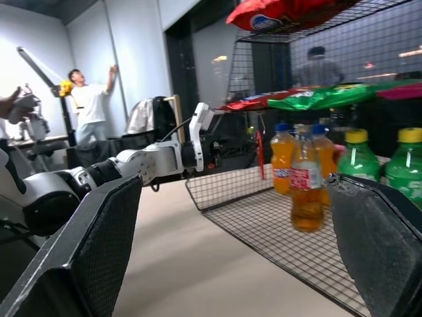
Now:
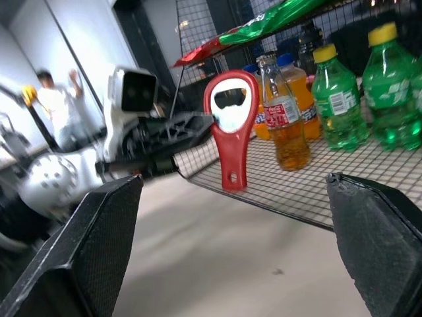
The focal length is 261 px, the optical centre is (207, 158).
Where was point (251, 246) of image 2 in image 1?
[254, 294]
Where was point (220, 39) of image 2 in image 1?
[268, 101]
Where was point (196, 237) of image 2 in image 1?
[202, 271]
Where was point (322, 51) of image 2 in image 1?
[354, 133]
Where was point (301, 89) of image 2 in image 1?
[327, 159]
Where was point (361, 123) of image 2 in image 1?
hidden
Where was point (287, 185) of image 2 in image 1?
[297, 244]
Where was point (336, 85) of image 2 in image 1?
[361, 166]
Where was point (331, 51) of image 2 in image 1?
[363, 136]
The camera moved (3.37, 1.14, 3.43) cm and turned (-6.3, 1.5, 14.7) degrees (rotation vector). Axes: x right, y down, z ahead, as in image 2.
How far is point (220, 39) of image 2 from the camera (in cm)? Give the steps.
Same point in image 1: (268, 101)
Lens distortion: small
With the camera's turn undone = (268, 101) rotated by (6.3, -1.5, -14.7) degrees = (242, 57)
Shift in x = 242 - 220 = 22 px
Pixels from centre = 242 - 207 = 35 px
Depth = (focal length * move right - pixels from centre * move ahead) / shift = (261 * 3.37 - 35 * 3.43) / 22 = (879.57 - 120.05) / 22 = 759.52 / 22 = 34.5 cm
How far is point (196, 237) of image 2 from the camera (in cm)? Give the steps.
Same point in image 1: (202, 271)
Lens distortion: small
With the camera's turn undone = (202, 271) rotated by (6.3, -1.5, -14.7) degrees = (220, 237)
Shift in x = 220 - 196 = 24 px
Pixels from centre = 220 - 207 = 13 px
Depth = (focal length * move right - pixels from centre * move ahead) / shift = (261 * 3.37 - 13 * 3.43) / 24 = (879.57 - 44.59) / 24 = 834.98 / 24 = 34.8 cm
